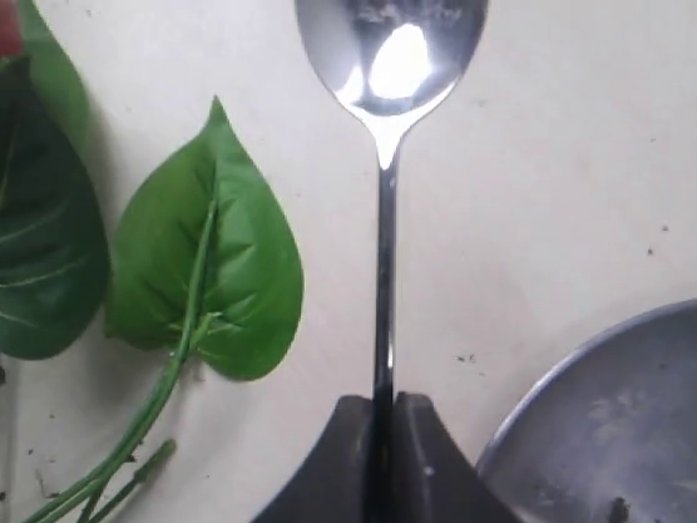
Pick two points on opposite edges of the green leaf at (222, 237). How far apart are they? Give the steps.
Actual span ≈ 6.7 cm
Opposite edges: (128, 207), (300, 263)
Apparent span = √((300 − 128)² + (263 − 207)²) = 181 px
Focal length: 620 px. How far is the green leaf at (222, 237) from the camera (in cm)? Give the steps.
Distance = focal length × actual span / apparent span = 620 × 6.7 / 181 = 23.0 cm
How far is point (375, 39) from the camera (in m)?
0.119
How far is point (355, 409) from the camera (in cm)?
10.7
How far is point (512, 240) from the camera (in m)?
0.259
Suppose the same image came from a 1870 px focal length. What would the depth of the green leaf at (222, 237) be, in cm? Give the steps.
Distance = focal length × actual span / apparent span = 1870 × 6.7 / 181 = 69.2 cm
